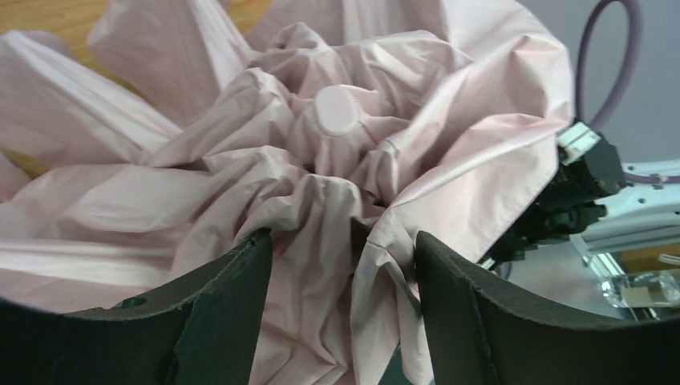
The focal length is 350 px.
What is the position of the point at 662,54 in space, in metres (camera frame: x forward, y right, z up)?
(0.529, 0.488, 0.218)

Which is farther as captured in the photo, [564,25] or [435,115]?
[564,25]

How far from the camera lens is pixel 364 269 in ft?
0.390

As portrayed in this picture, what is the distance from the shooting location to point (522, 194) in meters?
0.152

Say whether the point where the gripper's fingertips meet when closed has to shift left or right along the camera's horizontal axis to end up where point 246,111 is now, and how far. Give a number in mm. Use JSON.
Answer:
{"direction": "left", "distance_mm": 43}

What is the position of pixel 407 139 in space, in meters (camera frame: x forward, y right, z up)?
(0.131, 0.023, 0.021)

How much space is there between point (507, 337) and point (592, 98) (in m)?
0.722

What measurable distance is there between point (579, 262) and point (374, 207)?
2.666ft

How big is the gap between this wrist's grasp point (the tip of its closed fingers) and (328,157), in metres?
0.036

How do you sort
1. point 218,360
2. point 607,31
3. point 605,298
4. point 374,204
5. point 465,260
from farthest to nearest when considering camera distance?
point 605,298 > point 607,31 > point 374,204 > point 465,260 > point 218,360

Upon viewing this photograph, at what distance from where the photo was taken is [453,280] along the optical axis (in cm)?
10.0

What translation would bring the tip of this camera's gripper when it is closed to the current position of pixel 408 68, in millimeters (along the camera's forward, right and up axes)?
(4, 29, 74)

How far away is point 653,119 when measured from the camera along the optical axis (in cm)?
58.1

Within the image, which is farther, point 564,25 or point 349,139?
point 564,25

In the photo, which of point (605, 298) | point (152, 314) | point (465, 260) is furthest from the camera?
point (605, 298)

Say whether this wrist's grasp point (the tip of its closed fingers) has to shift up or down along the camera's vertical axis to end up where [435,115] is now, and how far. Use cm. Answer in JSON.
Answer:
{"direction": "up", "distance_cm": 5.0}

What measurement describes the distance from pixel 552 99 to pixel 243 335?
0.153m

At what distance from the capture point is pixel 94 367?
4.8cm

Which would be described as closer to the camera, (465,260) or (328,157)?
(465,260)

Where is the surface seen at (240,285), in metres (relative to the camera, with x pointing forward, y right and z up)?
(0.104, -0.032, -0.027)

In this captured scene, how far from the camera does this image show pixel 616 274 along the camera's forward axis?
2.520 ft

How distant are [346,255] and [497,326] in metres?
0.066

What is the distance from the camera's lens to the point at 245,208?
5.40 inches

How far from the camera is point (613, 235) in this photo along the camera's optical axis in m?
0.733

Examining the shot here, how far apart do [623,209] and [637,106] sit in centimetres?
37.6

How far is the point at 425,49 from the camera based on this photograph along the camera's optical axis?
15.2 cm
